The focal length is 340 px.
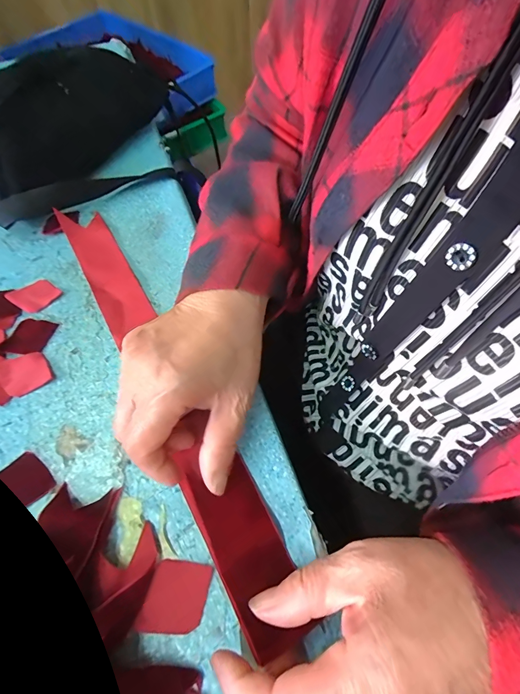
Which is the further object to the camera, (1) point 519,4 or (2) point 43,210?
(2) point 43,210

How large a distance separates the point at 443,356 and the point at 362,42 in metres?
0.15

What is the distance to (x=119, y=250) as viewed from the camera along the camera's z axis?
1.096ft

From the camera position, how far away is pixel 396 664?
0.417ft

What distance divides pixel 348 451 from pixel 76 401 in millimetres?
230

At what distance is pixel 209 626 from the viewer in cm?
19.1

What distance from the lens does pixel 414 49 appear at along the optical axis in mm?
134

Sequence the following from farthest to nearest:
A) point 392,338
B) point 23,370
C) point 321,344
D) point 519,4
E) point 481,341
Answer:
point 321,344 → point 23,370 → point 392,338 → point 481,341 → point 519,4

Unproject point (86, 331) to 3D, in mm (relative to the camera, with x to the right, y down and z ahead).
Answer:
(-148, -13, 291)

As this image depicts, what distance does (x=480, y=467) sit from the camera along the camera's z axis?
0.17m

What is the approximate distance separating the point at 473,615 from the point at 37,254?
411mm

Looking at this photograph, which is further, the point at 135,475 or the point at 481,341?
the point at 135,475

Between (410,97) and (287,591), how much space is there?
23.5cm

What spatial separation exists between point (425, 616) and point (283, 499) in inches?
3.91

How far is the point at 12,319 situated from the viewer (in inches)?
11.61

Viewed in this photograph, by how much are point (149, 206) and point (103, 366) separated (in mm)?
193

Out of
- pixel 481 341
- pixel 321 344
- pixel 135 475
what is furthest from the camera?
pixel 321 344

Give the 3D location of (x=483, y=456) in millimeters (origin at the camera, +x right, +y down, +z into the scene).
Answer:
(108, 53, 165)

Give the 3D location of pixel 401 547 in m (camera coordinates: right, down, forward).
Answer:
(0.071, 0.100, 0.170)

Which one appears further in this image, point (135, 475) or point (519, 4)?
point (135, 475)

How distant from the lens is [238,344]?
207 mm

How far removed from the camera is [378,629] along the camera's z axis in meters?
0.14

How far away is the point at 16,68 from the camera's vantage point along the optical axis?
321 millimetres
